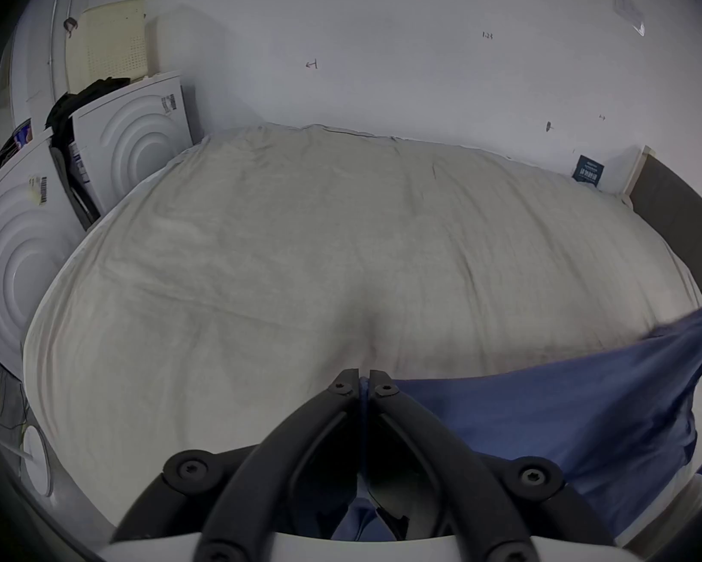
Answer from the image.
Operator: Given the point at (276, 313) and the point at (361, 123), return the one closer to the camera. Answer in a sentence.
Robot: In the depth comparison of the point at (276, 313) and the point at (361, 123), the closer one is the point at (276, 313).
Operator: Given the point at (391, 197) and the point at (276, 351), return the one closer to the camera. Answer in a sentence.
Robot: In the depth comparison of the point at (391, 197) and the point at (276, 351), the closer one is the point at (276, 351).
Operator: Given the point at (372, 52) and the point at (428, 298), return the one closer to the camera. Answer in a sentence.
Robot: In the depth comparison of the point at (372, 52) and the point at (428, 298), the closer one is the point at (428, 298).
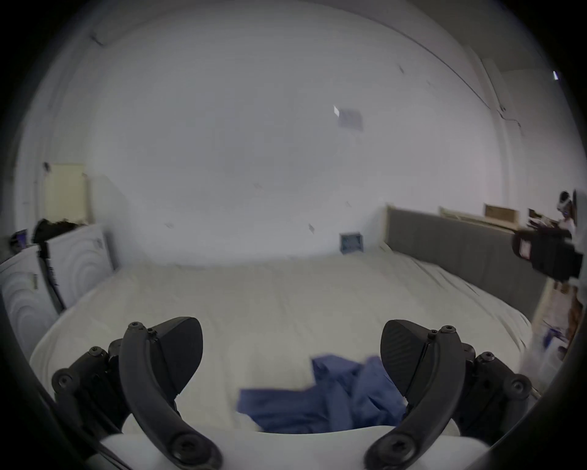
Operator: Given the point at (306, 382) and the point at (169, 265), return the one closer to the camera. Answer in a sentence.
Robot: In the depth comparison of the point at (306, 382) and the point at (169, 265), the closer one is the point at (306, 382).
Operator: Given the point at (263, 327) and the point at (193, 262), return the one closer to the camera. Answer in a sentence.
Robot: In the depth comparison of the point at (263, 327) and the point at (193, 262), the closer one is the point at (263, 327).
Operator: Given the point at (320, 274) and the point at (339, 164), return the one closer to the camera. Answer in a sentence.
Robot: In the depth comparison of the point at (320, 274) and the point at (339, 164), the closer one is the point at (320, 274).
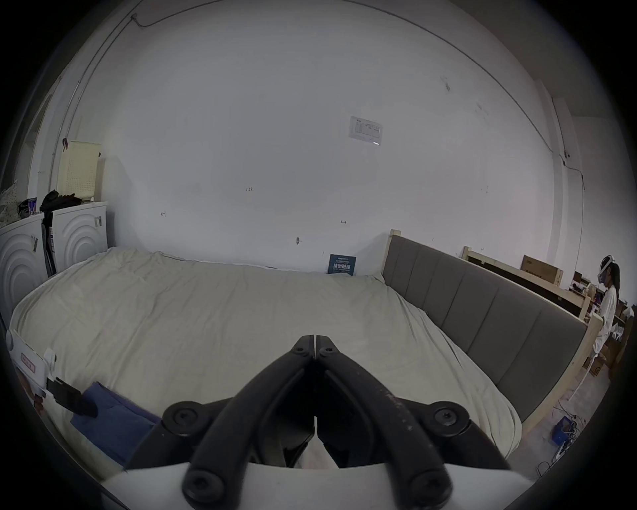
Operator: Given the point at (213, 301) and the point at (280, 173), return the one closer to the camera. Answer in a sentence.
Robot: In the depth comparison of the point at (213, 301) and the point at (280, 173), the closer one is the point at (213, 301).
Operator: Given the point at (452, 247) and the point at (208, 260), return the one closer to the camera. Answer in a sentence.
Robot: In the depth comparison of the point at (452, 247) and the point at (208, 260), the closer one is the point at (208, 260).
